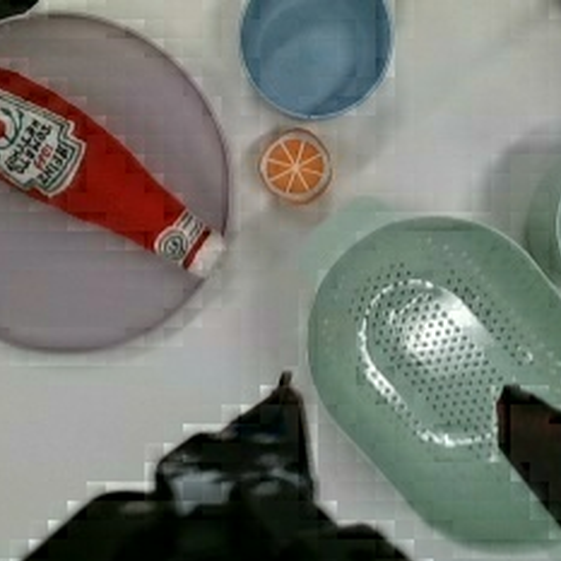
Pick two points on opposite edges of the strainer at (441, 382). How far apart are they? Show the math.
True size ≈ 17.2 cm
Edge pixels: (363, 451), (550, 287)
Size in the image = √((550 - 363)² + (451 - 287)²) = 249 px
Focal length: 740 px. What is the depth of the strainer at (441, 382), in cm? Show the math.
Distance = focal length · true size / size in the image = 740 · 17.2 / 249 = 51.1 cm
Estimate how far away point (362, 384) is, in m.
0.541
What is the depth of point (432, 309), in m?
0.547
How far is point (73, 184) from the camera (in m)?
0.508
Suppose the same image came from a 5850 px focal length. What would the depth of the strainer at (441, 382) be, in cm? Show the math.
Distance = focal length · true size / size in the image = 5850 · 17.2 / 249 = 404.1 cm
